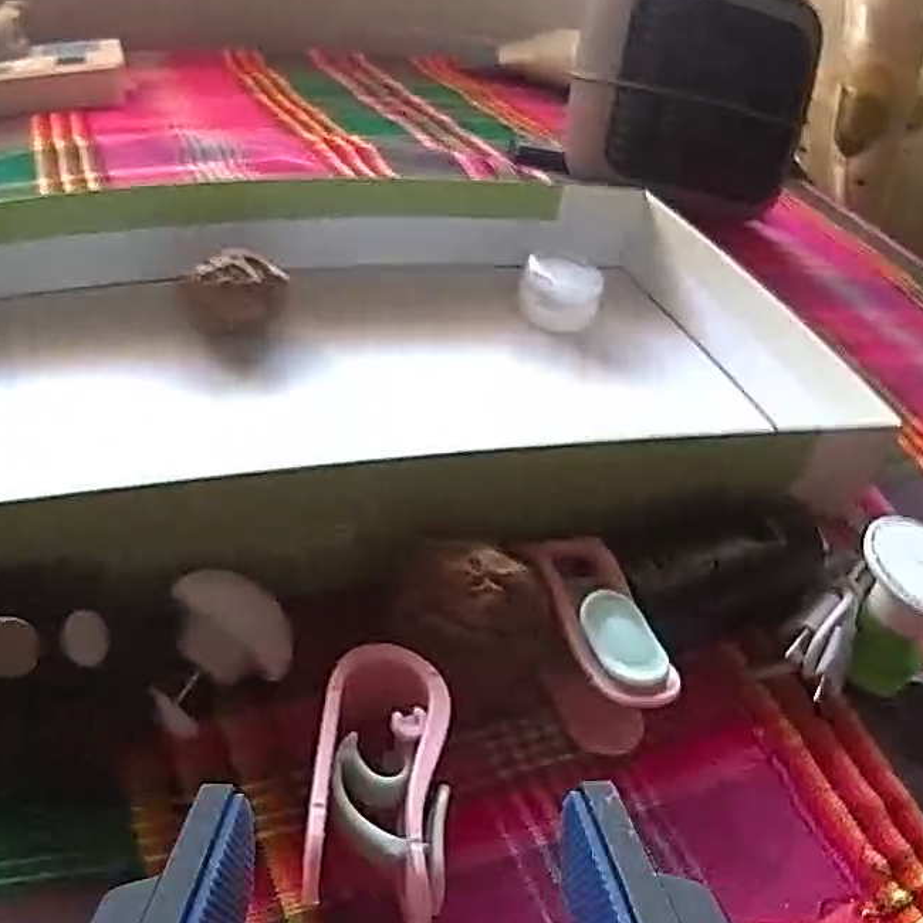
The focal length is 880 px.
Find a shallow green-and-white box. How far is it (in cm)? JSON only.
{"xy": [399, 409], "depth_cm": 23.6}
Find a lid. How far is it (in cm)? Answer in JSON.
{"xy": [912, 557], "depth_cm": 18.0}
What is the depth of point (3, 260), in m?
0.240
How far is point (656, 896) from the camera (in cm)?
8.9
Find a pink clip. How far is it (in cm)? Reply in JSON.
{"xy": [384, 697], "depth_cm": 15.4}
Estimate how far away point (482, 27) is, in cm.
58.9
